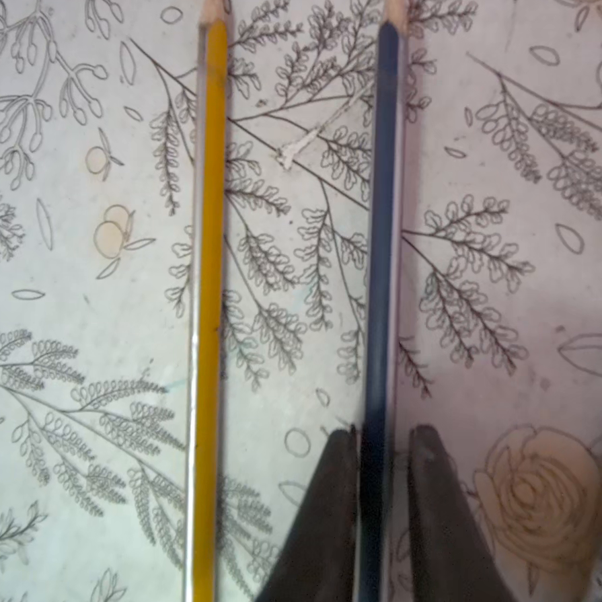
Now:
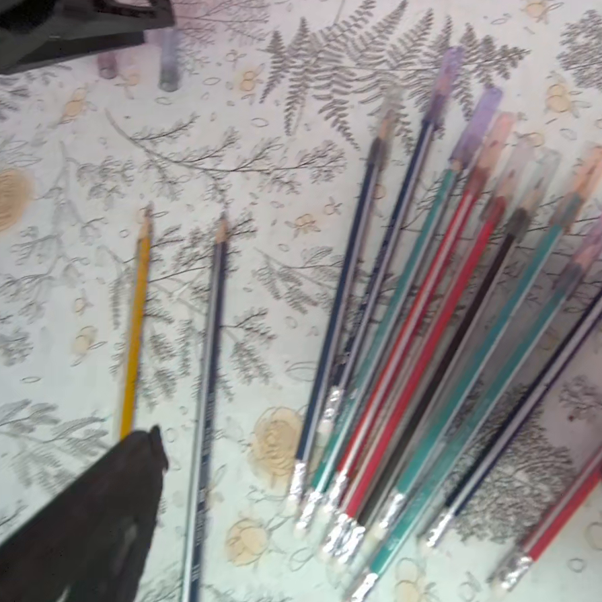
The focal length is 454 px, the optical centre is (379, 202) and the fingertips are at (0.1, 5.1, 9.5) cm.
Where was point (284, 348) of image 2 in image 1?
[554, 298]
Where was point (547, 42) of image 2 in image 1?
out of view
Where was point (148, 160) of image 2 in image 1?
out of view
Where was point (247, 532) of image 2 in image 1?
out of view
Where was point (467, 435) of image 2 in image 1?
out of view
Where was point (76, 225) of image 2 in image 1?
out of view
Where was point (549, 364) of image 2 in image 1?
out of view
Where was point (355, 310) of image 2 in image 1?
out of view
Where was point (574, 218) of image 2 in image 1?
out of view
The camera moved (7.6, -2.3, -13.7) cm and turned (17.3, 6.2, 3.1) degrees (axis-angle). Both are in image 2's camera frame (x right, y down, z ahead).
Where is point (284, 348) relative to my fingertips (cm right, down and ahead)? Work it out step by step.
In image 1: (554, 298)
Lens distortion: small
Corrected for the turn = (554, 298) rotated by (-17.3, -6.2, -3.1) degrees = (525, 439)
Parallax in x = 525 − 284 = 241 px
Pixels from centre = 525 − 379 = 146 px
Depth = (focal length × move right − pixels from centre × move ahead) ÷ parallax = (454 × 7.6 − 146 × (-13.7)) ÷ 241 = (3450.4 − (-2000.2)) ÷ 241 = 5450.6 ÷ 241 = 22.6 cm
Right of the camera ≈ -4.7 cm
Down from the camera ≈ 6.8 cm
Offset = (right, down, depth) − fingertips = (-4.7, 6.8, 22.6) − (0.1, 5.1, 9.5) = (-4.8, 1.7, 13.1) cm
Between the fingers? no
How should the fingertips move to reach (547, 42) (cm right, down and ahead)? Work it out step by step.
In image 1: out of view, so can't triangulate
Depth ≈ 26.6 cm
Right of the camera ≈ 9.8 cm
Down from the camera ≈ -8.8 cm
Offset = (right, down, depth) − fingertips = (9.8, -8.8, 26.6) − (0.1, 5.1, 9.5) = (9.7, -13.9, 17.1) cm
Between the fingers? no
